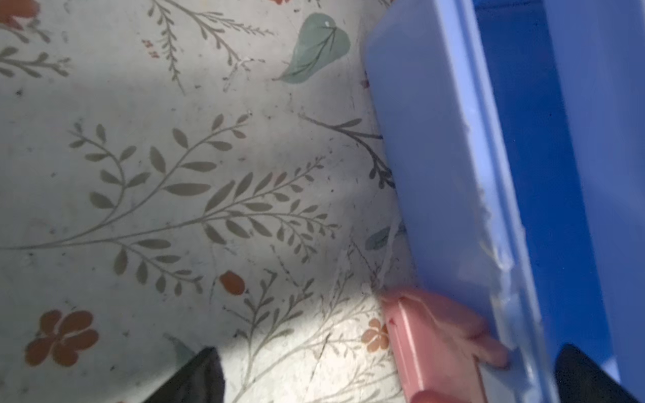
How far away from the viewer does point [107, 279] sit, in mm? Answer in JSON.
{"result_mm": 126}

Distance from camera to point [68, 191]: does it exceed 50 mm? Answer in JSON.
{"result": true}

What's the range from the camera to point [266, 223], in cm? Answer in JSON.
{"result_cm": 14}

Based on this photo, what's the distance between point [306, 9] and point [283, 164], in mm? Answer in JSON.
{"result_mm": 59}

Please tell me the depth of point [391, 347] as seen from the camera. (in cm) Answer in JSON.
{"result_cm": 15}

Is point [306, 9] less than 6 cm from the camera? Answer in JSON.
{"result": false}

